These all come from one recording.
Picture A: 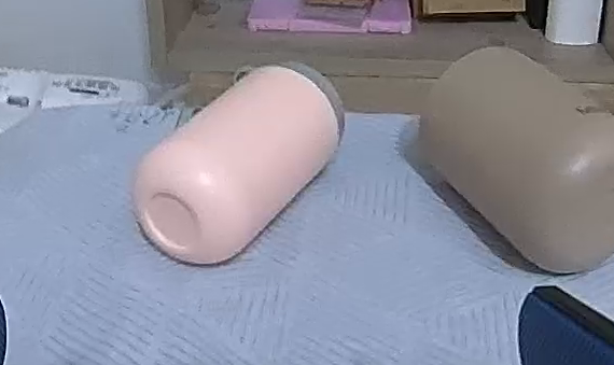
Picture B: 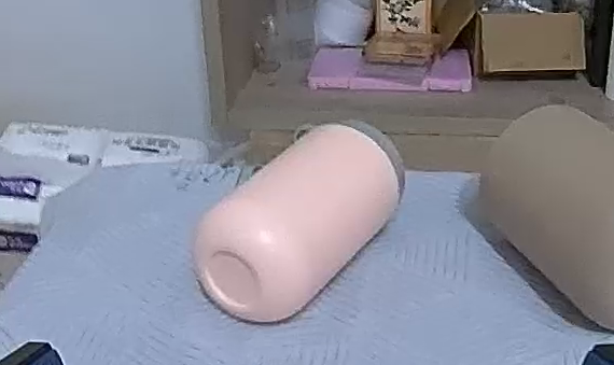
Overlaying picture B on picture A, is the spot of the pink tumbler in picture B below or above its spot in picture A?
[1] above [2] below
[2] below

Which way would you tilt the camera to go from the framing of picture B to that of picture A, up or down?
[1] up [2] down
[2] down

